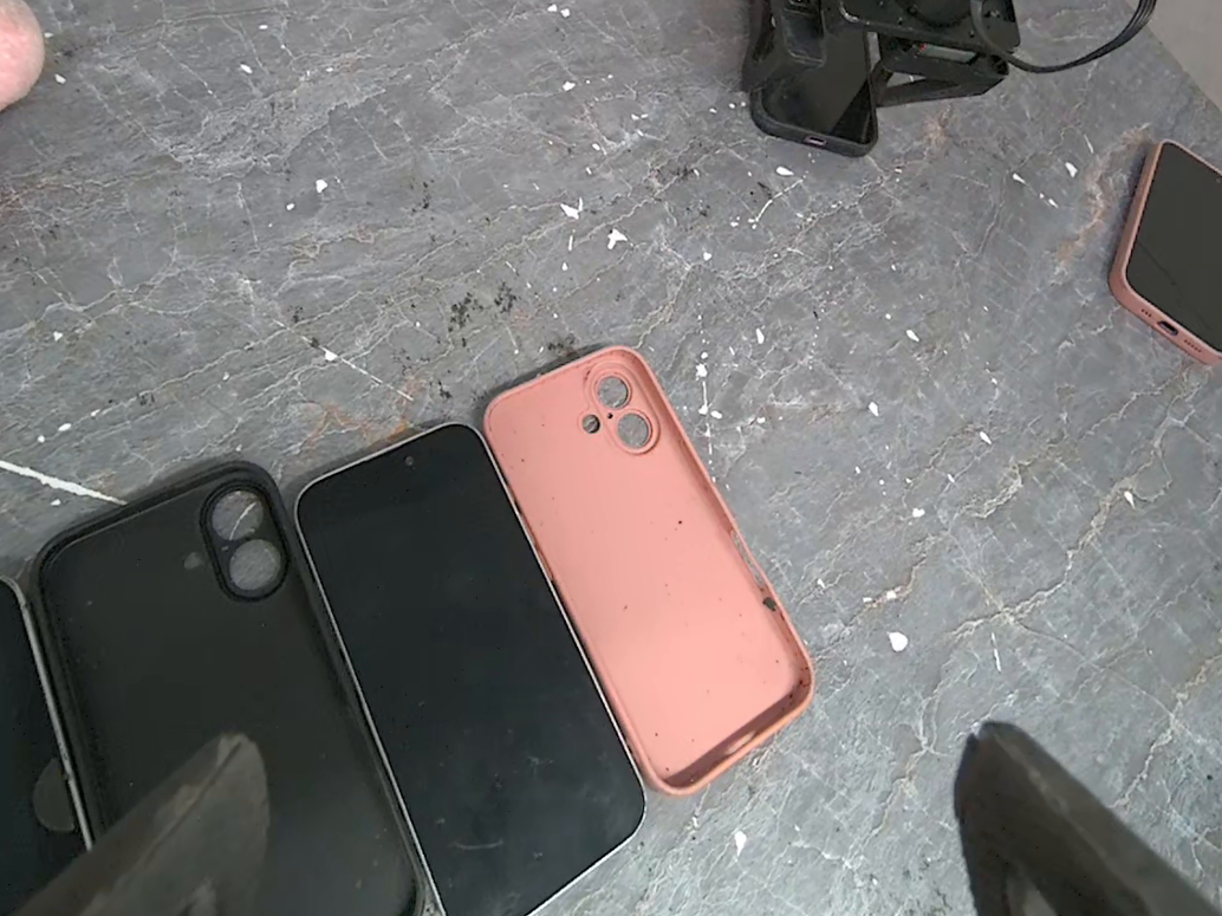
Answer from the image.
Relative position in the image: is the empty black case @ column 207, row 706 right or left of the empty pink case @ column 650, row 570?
left
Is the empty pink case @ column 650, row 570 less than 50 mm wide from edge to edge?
no
